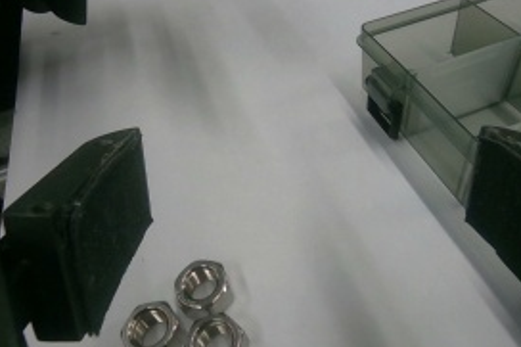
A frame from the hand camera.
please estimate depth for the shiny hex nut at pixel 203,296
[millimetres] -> 176
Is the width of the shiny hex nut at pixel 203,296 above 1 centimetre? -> Yes.
